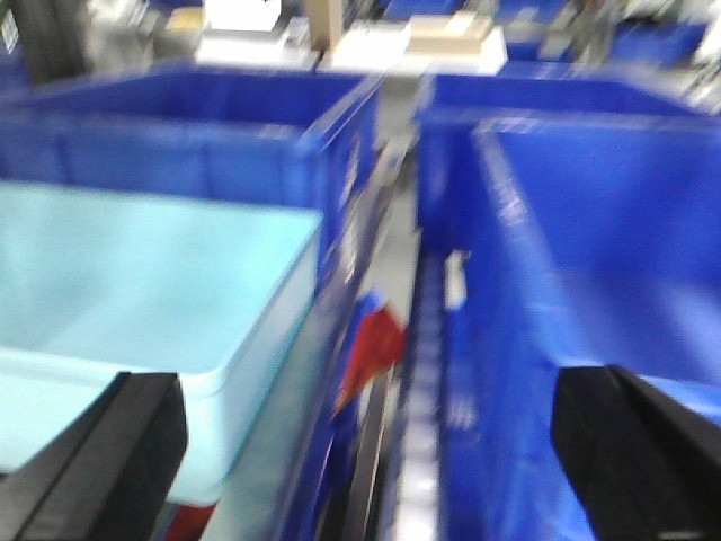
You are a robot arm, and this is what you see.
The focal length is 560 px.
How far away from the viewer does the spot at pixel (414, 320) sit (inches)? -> 22.0
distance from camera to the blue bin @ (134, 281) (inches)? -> 21.9
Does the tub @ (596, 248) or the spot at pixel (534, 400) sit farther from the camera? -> tub @ (596, 248)
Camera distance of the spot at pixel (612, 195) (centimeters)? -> 58.1
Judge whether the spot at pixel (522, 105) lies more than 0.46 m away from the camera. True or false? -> True
